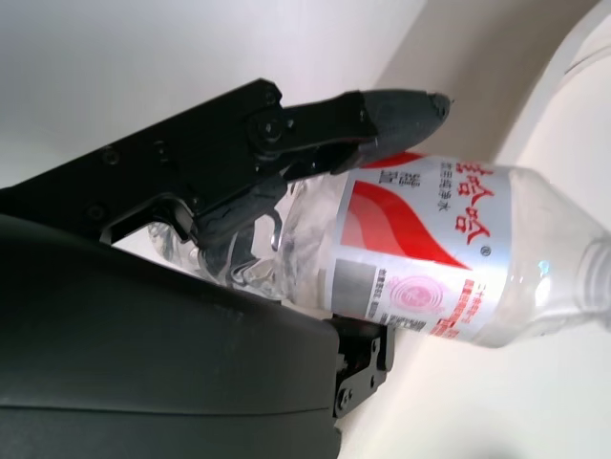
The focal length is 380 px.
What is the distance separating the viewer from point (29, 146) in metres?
0.188

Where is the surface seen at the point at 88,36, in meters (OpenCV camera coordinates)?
(-0.112, -0.096, 0.185)

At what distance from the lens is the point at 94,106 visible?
0.207 m

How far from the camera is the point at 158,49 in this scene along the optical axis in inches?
8.74

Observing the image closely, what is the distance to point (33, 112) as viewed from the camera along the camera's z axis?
7.15 inches

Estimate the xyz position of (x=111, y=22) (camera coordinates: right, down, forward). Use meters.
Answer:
(-0.104, -0.107, 0.191)

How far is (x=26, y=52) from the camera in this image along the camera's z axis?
0.166m

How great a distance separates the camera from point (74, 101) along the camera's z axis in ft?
0.644

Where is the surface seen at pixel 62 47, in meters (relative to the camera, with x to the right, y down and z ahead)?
(-0.120, -0.088, 0.178)

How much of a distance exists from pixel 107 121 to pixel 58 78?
0.036 metres

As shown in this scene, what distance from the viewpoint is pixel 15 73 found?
0.167 metres

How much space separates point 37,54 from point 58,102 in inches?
0.97

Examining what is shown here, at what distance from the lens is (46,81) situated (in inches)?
7.07

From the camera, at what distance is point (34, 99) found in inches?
7.05

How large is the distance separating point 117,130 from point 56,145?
0.035 metres
